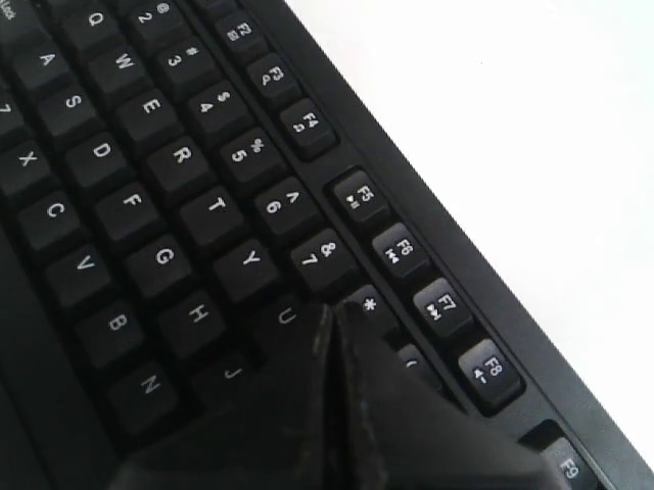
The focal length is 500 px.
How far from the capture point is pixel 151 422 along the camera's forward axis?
0.12m

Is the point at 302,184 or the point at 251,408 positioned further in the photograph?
the point at 302,184

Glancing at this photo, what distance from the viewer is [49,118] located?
0.488ft

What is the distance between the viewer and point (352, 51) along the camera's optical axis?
0.604ft

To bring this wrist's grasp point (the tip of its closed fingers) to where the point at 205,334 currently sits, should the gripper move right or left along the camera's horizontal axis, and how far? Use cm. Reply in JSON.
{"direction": "left", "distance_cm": 3.3}

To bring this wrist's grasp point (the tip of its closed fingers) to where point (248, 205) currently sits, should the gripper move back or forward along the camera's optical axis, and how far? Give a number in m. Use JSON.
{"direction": "forward", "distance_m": 0.022}

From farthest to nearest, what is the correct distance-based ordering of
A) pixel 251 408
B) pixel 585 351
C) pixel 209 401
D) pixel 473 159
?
pixel 473 159
pixel 585 351
pixel 209 401
pixel 251 408

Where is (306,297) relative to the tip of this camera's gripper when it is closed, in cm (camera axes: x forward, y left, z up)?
(1.4, 0.7, 1.4)

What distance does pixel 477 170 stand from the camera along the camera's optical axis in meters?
0.17

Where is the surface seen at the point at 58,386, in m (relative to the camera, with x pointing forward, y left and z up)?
(0.127, 0.067, -0.040)

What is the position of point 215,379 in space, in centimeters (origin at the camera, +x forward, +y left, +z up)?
(12.8, 2.8, -3.9)

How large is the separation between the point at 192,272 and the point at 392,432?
8.5 centimetres

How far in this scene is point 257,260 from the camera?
0.14 m

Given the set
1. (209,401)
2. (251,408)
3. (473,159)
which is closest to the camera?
(251,408)

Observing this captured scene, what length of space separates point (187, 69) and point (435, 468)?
135 mm

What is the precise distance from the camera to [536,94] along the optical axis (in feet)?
0.59

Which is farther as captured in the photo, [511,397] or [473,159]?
[473,159]

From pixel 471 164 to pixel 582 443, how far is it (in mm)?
89

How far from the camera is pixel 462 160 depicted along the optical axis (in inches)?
6.77

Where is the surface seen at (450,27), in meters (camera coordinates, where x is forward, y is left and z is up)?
(0.188, -0.046, 0.074)

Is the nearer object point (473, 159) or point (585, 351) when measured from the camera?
point (585, 351)

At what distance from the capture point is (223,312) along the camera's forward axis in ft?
0.44

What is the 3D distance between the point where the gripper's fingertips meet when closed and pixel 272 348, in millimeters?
18

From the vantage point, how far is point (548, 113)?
17.7 centimetres

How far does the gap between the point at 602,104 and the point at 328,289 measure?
0.12 metres

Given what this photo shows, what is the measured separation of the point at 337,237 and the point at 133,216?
2.23 inches
